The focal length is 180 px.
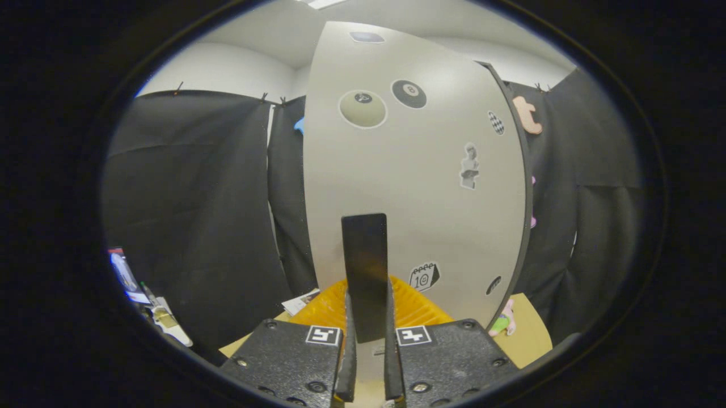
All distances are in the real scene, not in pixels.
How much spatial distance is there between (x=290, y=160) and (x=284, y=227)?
0.453 meters

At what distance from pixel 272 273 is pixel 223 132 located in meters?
0.982

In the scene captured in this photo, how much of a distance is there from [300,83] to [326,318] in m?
1.740

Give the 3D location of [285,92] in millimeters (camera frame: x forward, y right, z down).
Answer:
(1074, -674, -1051)

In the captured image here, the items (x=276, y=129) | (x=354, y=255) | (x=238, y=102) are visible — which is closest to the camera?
(x=354, y=255)

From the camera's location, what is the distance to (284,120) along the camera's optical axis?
0.982m

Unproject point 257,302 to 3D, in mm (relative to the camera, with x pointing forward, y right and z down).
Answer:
(785, -660, 660)

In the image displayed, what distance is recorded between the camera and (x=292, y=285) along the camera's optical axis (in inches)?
39.94

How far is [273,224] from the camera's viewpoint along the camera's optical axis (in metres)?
0.990

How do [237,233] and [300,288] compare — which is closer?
[237,233]

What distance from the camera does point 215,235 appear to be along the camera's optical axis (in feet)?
2.237

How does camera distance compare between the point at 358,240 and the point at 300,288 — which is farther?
the point at 300,288

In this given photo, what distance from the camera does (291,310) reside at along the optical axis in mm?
557

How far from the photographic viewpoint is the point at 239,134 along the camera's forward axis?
0.770 meters

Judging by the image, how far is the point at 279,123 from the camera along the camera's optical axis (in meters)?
0.982

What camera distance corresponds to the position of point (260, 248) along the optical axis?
878 mm

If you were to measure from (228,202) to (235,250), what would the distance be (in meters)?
0.301

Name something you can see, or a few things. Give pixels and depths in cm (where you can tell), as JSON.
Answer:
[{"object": "shoe cabinet door", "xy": [420, 187]}, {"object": "printed sheet", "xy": [300, 302], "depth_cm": 62.9}, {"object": "tan tabletop", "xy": [530, 335]}]
